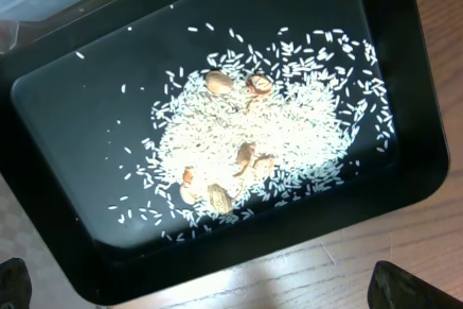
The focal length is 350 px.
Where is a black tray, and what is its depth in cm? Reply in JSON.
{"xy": [46, 102], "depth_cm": 24.8}
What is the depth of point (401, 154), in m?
0.25
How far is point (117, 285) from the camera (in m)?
0.27
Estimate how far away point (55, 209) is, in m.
0.26
